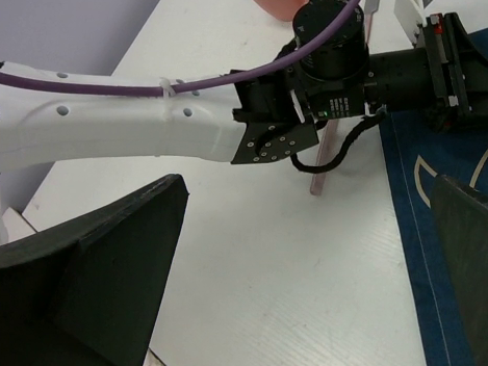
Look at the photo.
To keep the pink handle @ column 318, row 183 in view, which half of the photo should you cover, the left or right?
left
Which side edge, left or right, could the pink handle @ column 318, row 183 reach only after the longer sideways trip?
left
